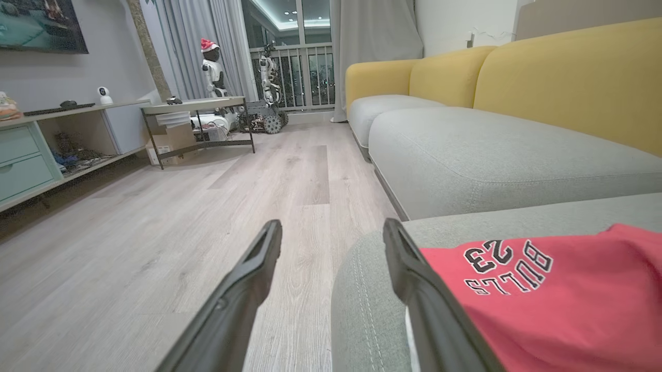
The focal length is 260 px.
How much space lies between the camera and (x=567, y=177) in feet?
1.696

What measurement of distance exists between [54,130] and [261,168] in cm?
143.6

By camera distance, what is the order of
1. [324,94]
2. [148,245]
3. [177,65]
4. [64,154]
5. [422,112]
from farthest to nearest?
[324,94] > [177,65] > [64,154] > [422,112] > [148,245]

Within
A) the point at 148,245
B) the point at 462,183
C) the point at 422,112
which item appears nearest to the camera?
the point at 462,183

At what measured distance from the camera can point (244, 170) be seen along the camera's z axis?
5.971 feet

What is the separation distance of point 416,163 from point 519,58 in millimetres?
836

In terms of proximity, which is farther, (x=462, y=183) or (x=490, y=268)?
(x=462, y=183)

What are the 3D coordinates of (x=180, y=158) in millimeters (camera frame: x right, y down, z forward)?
(-1260, -235, 2147)

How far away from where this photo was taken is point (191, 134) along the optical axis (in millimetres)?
2211

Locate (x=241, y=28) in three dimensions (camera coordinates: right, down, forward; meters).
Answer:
(-1.107, -1.975, 3.178)

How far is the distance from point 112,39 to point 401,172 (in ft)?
9.173

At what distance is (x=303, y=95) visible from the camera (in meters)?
3.744

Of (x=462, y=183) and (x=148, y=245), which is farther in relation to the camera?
(x=148, y=245)

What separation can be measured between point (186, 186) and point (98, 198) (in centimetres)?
54.1

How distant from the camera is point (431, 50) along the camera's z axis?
9.056 ft

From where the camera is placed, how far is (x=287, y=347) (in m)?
0.589

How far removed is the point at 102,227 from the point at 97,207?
0.325 metres

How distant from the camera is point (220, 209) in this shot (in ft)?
4.177

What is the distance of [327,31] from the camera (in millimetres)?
3458

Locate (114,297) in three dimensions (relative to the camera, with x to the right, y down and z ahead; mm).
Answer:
(-664, 342, 774)

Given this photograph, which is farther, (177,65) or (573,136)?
(177,65)

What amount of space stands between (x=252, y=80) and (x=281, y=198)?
2650mm

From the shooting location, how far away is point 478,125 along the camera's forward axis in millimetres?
896
